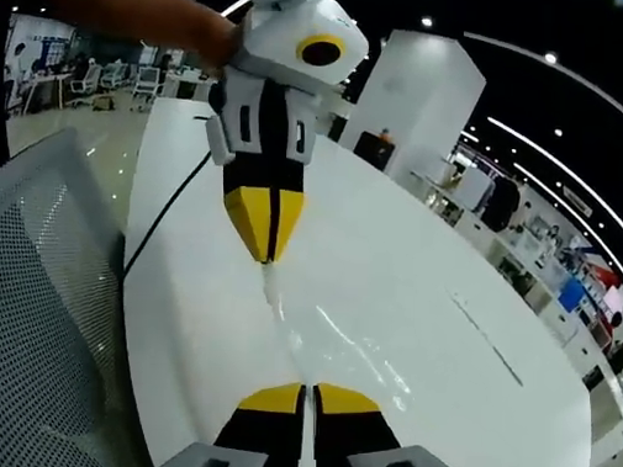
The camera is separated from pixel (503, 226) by 1.96 meters.
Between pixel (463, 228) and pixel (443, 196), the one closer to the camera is pixel (463, 228).
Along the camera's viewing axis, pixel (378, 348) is 0.30 meters out.
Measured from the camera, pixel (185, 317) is 0.23 meters away.
